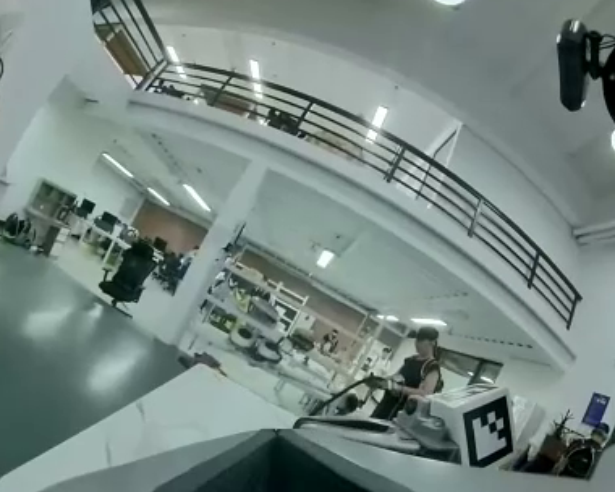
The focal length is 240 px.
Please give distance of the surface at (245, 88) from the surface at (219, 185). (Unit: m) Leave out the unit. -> 1.90
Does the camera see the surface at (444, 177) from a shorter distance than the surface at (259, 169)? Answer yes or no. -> no
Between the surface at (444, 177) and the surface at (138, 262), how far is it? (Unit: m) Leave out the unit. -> 4.41
